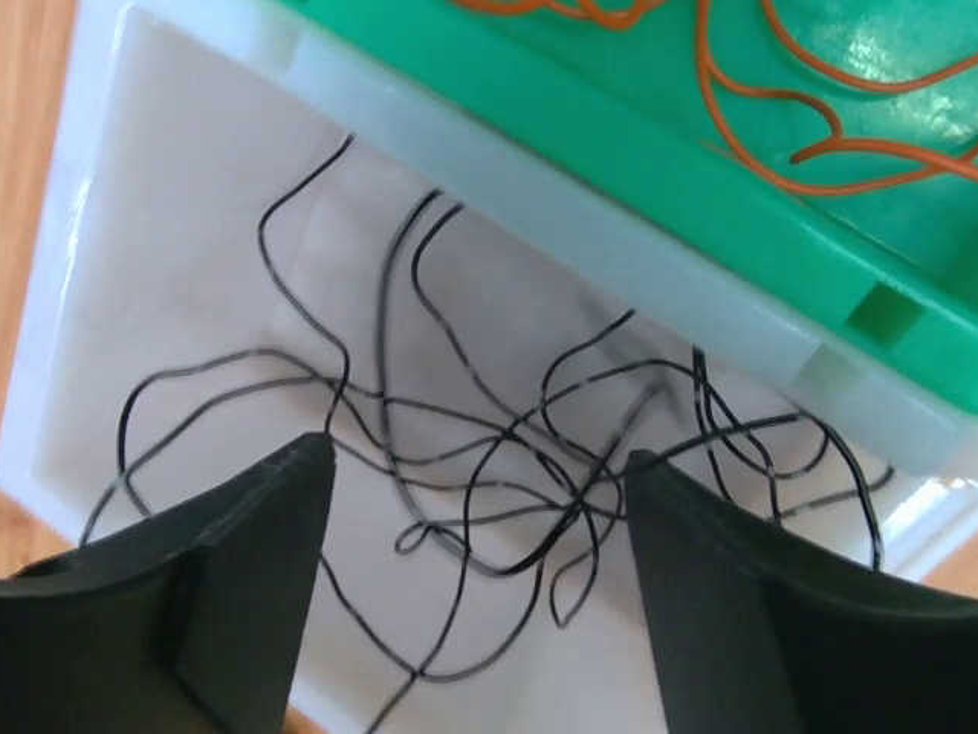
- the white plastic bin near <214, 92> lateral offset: Left: 4.9 centimetres.
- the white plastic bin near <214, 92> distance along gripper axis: 3.4 centimetres.
